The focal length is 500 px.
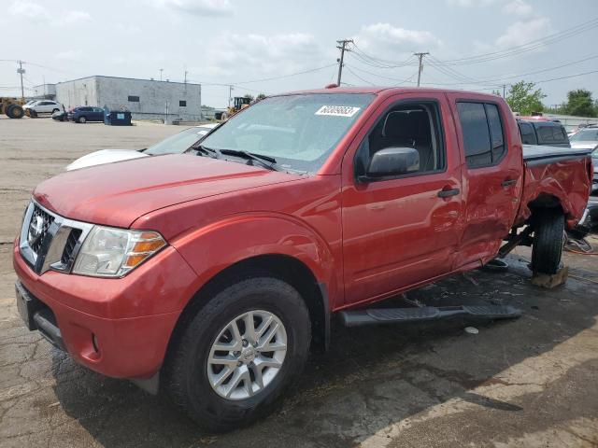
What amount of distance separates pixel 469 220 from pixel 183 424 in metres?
2.55

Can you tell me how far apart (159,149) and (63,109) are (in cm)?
4741

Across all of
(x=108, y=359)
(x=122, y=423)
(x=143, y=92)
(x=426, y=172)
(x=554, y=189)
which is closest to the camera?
(x=108, y=359)

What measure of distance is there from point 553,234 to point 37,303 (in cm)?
492

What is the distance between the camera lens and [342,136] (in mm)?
3113

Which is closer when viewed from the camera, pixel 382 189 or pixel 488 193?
pixel 382 189

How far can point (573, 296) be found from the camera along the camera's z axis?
5211 mm

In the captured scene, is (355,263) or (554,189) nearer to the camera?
(355,263)

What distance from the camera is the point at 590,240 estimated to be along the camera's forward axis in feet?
26.4

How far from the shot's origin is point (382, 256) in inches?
128

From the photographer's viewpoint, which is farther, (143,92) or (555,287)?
(143,92)

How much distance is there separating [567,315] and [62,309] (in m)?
4.36

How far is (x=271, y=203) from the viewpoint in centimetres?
264

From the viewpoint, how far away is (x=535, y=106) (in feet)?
211

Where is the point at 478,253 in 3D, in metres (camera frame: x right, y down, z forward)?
(1.53, 0.25, 4.21)

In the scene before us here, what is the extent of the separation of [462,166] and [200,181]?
206cm

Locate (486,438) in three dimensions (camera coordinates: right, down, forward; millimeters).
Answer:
(1025, 1173, 2711)

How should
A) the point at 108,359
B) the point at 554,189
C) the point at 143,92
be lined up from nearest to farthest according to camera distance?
1. the point at 108,359
2. the point at 554,189
3. the point at 143,92

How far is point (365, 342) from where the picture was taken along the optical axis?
3873mm

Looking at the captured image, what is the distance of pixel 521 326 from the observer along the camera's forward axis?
14.3 feet

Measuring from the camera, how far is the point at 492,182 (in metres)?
4.05

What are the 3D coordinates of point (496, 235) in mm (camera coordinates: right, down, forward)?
(1726, 102, 4328)

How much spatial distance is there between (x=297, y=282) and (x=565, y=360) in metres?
2.26
